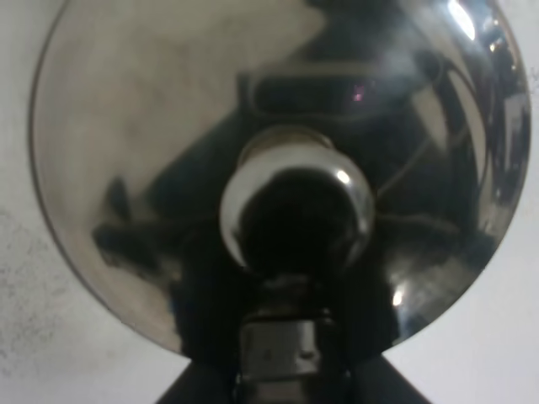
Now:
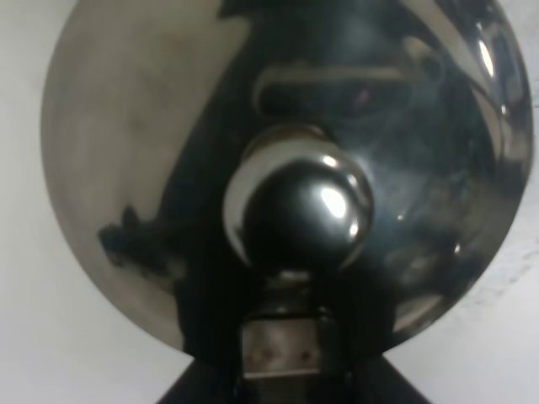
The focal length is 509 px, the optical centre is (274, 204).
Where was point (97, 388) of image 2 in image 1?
out of view
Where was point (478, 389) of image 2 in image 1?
out of view
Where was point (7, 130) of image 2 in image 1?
out of view
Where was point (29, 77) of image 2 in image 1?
out of view
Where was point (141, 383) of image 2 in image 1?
out of view
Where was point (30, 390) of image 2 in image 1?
out of view
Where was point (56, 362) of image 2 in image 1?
out of view
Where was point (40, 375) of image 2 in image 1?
out of view
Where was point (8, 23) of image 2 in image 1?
out of view
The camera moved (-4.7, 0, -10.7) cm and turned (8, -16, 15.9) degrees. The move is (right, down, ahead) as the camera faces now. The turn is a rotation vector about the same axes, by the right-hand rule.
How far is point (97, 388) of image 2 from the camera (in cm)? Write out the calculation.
Match in image 1: out of view, so can't triangulate
Depth by eye ≈ 34.1 cm
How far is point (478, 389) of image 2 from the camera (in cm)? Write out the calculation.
Match in image 1: out of view, so can't triangulate
Depth by eye ≈ 29.7 cm
